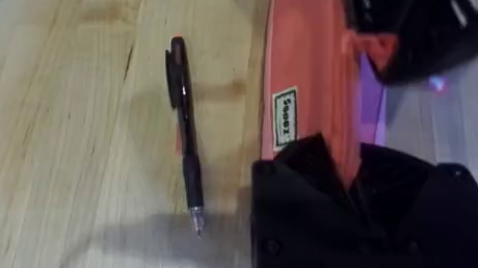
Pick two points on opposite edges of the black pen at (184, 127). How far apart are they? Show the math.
Actual span: about 14.3 cm
Opposite edges: (173, 38), (198, 233)
Span in the image = sqrt((198 - 173)^2 + (233 - 38)^2) = 197 px
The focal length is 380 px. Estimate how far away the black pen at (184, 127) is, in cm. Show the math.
Distance = focal length * actual span / span in the image = 380 * 14.3 / 197 = 27.6 cm
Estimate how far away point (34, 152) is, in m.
0.262
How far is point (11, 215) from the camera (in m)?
0.247
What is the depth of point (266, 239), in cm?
13.1
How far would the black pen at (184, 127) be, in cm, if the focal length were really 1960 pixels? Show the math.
Distance = focal length * actual span / span in the image = 1960 * 14.3 / 197 = 142.3 cm
